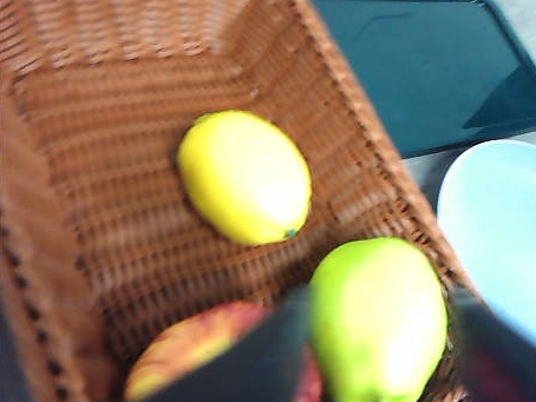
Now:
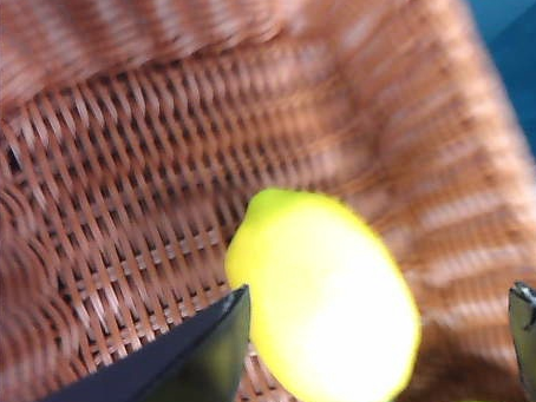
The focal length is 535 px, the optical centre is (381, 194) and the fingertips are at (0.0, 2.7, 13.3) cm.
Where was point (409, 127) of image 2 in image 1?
[297, 99]
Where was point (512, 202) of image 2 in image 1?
[367, 124]
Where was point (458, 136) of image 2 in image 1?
[329, 93]
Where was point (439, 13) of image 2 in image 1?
[312, 24]
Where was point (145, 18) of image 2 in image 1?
[114, 24]
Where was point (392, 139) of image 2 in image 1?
[287, 110]
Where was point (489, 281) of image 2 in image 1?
[358, 182]
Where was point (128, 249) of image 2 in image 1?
[102, 166]
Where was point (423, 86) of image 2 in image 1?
[305, 70]
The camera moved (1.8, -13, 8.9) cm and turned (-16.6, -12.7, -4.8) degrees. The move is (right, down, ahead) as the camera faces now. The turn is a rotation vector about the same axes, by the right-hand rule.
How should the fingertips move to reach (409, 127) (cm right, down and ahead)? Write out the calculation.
Match in image 1: (297, 99)
Lens distortion: small
Without the rotation = (297, 99) rotated by (16.6, 12.7, 4.8) degrees = (431, -76)
Parallax in y = -76 − 127 = -203 px
Pixels from centre = -76 − 194 = -270 px
Depth = (focal length × move down − pixels from centre × move ahead) / parallax = (535 × (-13) − (-270) × 8.9) / (-203) = (-6955 − (-2403)) / (-203) = -4552 / (-203) = 22.4 cm
Right of the camera = (x − centre x) × depth / focal length = (409 − 381) × 22.4 / 535 = 1.2 cm
Down from the camera = (y − centre y) × depth / focal length = (127 − 194) × 22.4 / 535 = -2.8 cm
From the fingertips = (right, down, depth) − fingertips = (1.2, -2.8, 22.4) − (0.0, 2.7, 13.3) = (1.2, -5.5, 9.1) cm
Would closing now pinch that exact spot? no
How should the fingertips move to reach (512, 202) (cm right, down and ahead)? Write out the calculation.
Match in image 1: (367, 124)
Lens distortion: small
Without the rotation = (367, 124) rotated by (16.6, 12.7, 4.8) degrees = (505, -44)
Parallax in y = -44 − 202 = -246 px
Pixels from centre = -44 − 194 = -238 px
Depth = (focal length × move down − pixels from centre × move ahead) / parallax = (535 × (-13) − (-238) × 8.9) / (-246) = (-6955 − (-2118.2)) / (-246) = -4836.8 / (-246) = 19.7 cm
Right of the camera = (x − centre x) × depth / focal length = (512 − 381) × 19.7 / 535 = 4.8 cm
Down from the camera = (y − centre y) × depth / focal length = (202 − 194) × 19.7 / 535 = 0.3 cm
From the fingertips = (right, down, depth) − fingertips = (4.8, 0.3, 19.7) − (0.0, 2.7, 13.3) = (4.8, -2.4, 6.4) cm
Would closing now pinch that exact spot? no
